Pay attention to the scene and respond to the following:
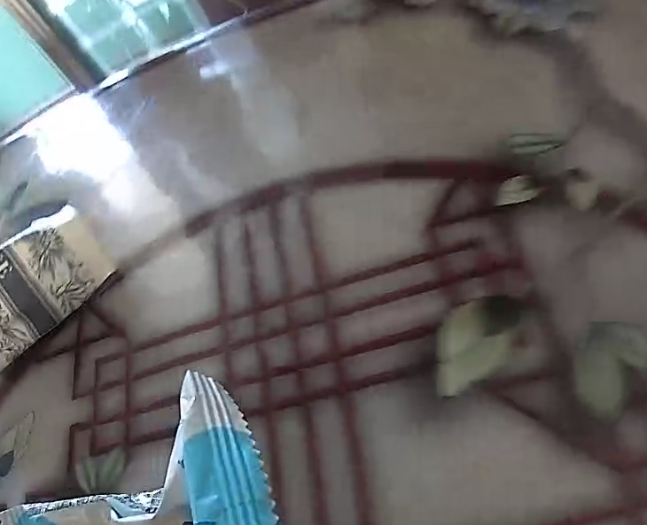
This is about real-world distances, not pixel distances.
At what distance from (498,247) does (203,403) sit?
5.65 inches

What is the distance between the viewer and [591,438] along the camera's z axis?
158 millimetres

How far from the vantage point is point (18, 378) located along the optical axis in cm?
24.8

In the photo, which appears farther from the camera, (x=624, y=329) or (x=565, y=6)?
(x=565, y=6)

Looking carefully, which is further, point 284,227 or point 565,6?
point 565,6

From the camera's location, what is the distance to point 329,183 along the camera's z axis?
0.259m

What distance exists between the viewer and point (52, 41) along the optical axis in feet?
2.589

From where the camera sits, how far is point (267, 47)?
36.1cm

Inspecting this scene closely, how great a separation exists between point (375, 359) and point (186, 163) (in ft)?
0.563

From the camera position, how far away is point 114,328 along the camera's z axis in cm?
24.6

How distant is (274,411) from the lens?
19.5cm

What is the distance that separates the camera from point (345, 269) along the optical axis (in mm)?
226

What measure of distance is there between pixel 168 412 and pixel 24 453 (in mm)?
82

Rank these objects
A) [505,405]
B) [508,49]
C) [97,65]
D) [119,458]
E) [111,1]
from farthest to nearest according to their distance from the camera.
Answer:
[97,65] → [111,1] → [508,49] → [119,458] → [505,405]

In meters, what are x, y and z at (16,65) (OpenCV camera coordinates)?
(-1.264, -0.956, 2.043)

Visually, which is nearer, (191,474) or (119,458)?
(191,474)

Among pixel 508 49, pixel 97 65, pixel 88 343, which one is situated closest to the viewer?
pixel 88 343

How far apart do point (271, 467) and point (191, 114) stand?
0.781 ft

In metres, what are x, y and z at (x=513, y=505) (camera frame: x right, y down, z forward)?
(0.063, 0.071, 0.152)

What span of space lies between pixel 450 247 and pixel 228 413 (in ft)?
0.440

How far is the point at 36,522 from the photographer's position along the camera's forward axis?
0.122m

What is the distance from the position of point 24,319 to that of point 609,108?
1.018 feet

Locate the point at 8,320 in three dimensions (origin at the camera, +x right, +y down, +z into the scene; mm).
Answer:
(-155, 23, 239)
